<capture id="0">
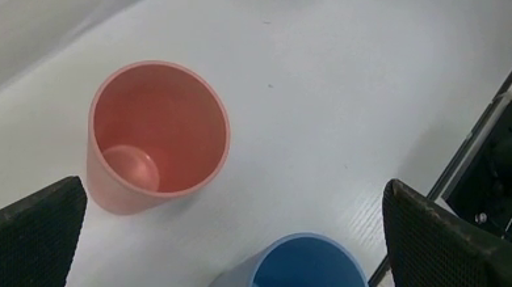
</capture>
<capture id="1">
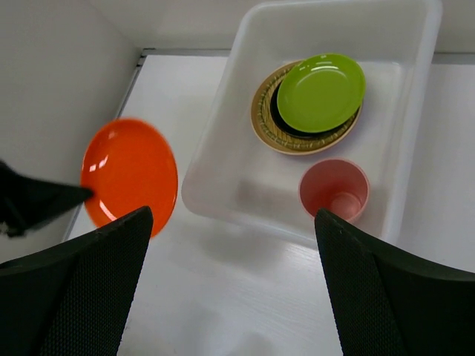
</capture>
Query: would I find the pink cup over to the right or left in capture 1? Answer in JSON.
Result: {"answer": "right"}
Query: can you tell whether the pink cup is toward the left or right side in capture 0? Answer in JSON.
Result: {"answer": "left"}
